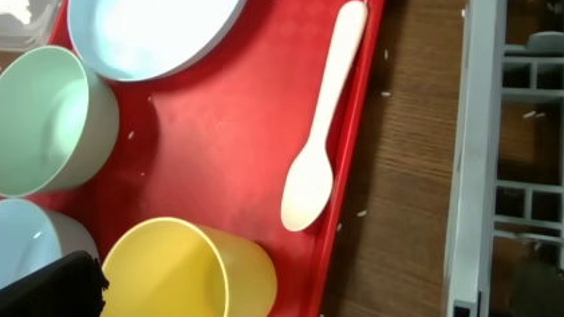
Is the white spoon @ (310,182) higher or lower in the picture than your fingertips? higher
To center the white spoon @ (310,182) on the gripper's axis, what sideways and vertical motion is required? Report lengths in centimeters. right 0.3cm; down 8.0cm
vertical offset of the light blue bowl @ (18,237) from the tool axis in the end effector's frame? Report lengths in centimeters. down 15.2cm
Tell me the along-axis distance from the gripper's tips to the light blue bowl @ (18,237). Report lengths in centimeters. 18.9cm
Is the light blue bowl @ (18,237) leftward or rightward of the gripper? left
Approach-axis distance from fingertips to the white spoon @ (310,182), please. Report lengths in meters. 0.157m
